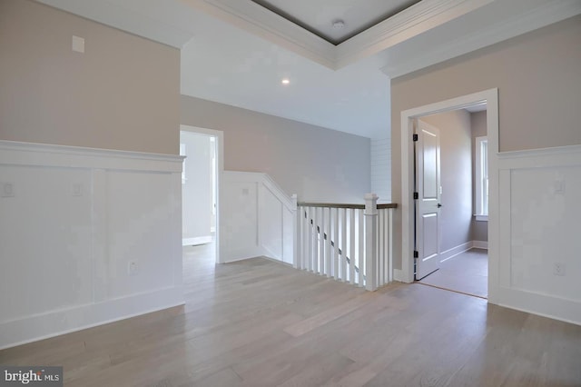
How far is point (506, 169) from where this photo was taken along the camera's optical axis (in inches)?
102

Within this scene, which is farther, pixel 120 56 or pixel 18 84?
pixel 120 56

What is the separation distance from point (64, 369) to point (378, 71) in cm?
398

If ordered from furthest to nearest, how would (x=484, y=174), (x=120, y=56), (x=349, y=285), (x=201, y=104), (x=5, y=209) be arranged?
(x=484, y=174), (x=201, y=104), (x=349, y=285), (x=120, y=56), (x=5, y=209)

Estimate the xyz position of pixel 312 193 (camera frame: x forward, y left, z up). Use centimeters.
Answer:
(585, -48, 1)

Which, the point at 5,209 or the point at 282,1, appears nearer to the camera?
the point at 5,209

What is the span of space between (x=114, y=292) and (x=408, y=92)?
3703mm

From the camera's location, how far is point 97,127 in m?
2.31

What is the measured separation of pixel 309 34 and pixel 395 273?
298cm

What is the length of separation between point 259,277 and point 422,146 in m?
2.69

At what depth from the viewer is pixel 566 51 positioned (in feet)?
7.43

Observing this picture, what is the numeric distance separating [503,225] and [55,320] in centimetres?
394

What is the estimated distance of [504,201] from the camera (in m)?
2.62

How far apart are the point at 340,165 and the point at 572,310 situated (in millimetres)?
4703

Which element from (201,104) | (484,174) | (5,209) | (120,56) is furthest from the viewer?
(484,174)

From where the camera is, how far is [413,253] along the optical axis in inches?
133

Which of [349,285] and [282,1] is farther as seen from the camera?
[349,285]

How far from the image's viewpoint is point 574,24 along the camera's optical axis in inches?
87.7

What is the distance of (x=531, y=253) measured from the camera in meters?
2.47

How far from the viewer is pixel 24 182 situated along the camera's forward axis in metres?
2.02

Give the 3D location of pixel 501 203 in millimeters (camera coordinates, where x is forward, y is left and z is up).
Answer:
(2635, -2035, -101)

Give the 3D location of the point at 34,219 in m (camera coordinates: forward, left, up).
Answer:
(2.05, 1.92, -0.19)

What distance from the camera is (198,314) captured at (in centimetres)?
245
